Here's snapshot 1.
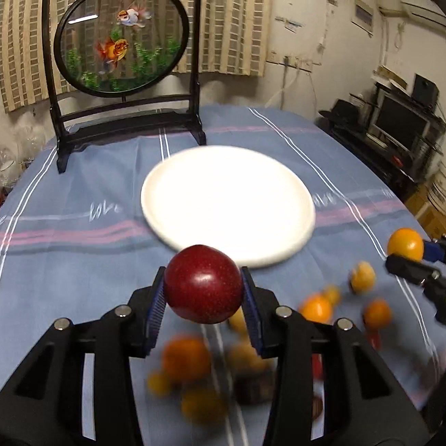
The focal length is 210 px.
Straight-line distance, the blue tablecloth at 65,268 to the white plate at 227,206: 10 inches.
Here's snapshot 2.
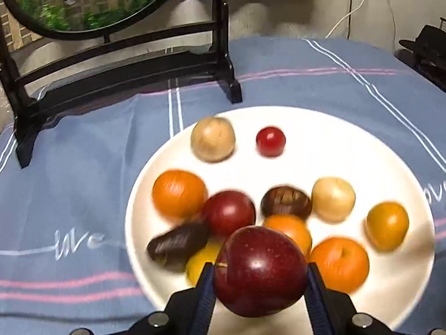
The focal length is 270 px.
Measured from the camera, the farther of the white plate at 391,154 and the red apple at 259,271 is the white plate.
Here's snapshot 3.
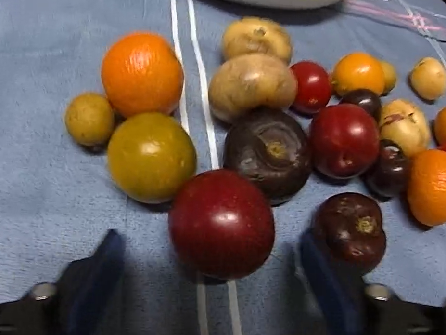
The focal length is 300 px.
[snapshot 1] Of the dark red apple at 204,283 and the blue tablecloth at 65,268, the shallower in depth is the dark red apple.
